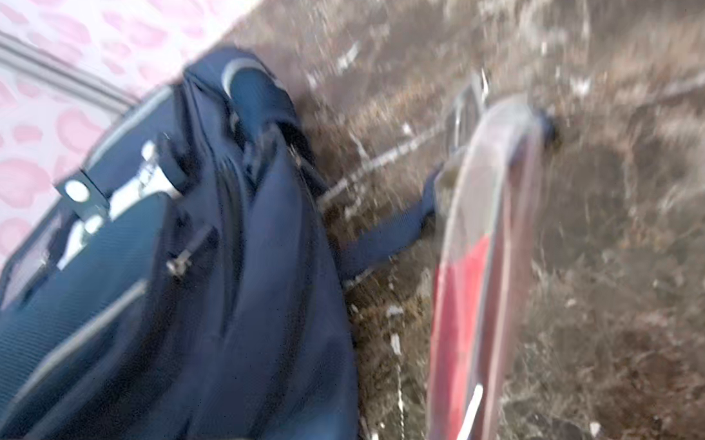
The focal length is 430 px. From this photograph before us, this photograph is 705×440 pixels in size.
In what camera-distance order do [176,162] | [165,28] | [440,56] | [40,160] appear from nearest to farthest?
[440,56], [176,162], [165,28], [40,160]

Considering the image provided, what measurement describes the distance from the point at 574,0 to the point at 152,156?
31.9cm

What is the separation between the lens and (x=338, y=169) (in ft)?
1.155

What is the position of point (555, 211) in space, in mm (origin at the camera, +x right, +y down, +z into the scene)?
(102, -4, 201)

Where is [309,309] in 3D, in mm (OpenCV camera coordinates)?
(-21, 47, 252)

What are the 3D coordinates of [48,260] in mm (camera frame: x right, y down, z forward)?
(-240, 33, 416)

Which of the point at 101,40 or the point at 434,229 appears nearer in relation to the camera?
the point at 434,229

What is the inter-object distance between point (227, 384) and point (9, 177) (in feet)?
2.399

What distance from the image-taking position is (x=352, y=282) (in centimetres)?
30.2

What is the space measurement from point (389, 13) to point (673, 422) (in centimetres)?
33.1

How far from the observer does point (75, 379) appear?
0.244 m

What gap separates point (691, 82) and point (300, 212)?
216 millimetres

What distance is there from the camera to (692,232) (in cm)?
15.1

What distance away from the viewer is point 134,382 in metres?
0.234

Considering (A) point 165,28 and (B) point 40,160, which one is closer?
(A) point 165,28

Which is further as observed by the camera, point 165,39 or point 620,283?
point 165,39

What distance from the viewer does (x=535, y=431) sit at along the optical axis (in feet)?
0.583

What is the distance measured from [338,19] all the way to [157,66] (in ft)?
1.579

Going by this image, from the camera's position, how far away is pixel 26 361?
0.314 m

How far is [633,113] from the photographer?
0.602 ft

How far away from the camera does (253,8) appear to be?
591mm

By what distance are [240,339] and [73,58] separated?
75.8cm

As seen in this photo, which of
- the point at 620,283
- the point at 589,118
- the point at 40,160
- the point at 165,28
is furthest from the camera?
the point at 40,160
